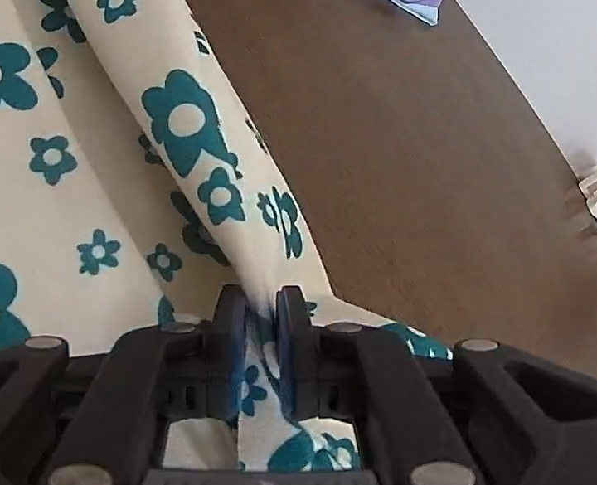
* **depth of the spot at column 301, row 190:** 26.7 cm.
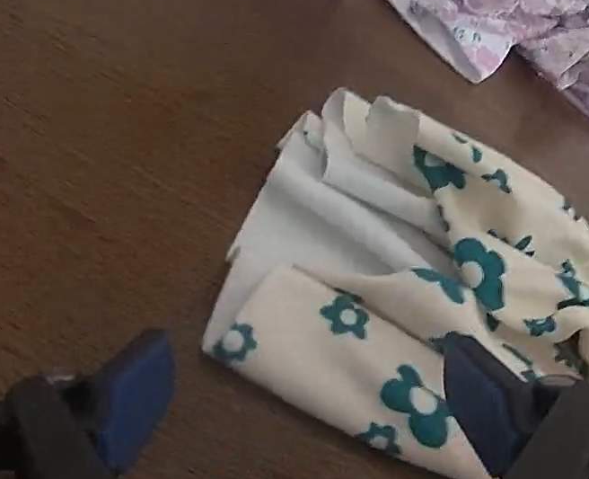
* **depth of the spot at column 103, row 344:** 16.7 cm.
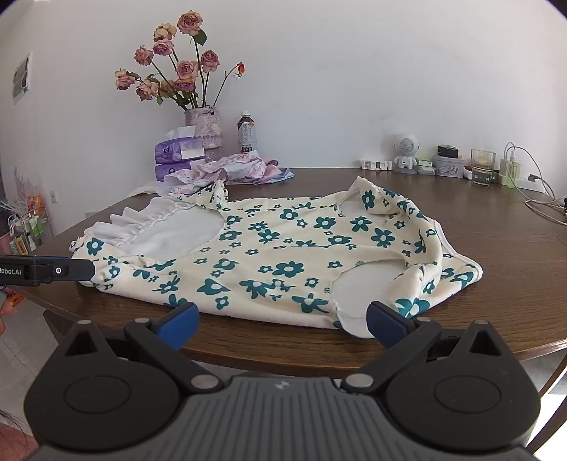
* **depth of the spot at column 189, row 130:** 73.0 cm.
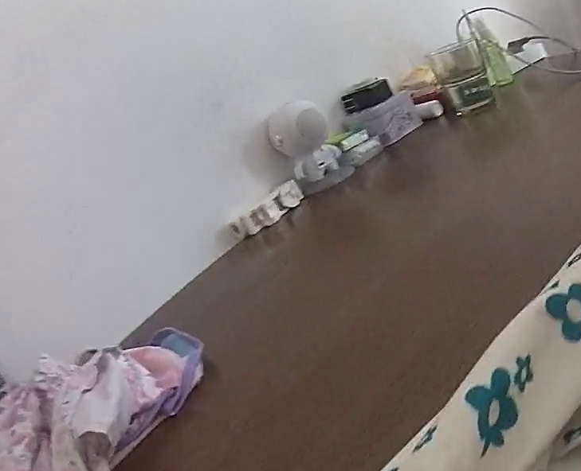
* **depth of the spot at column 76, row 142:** 70.2 cm.
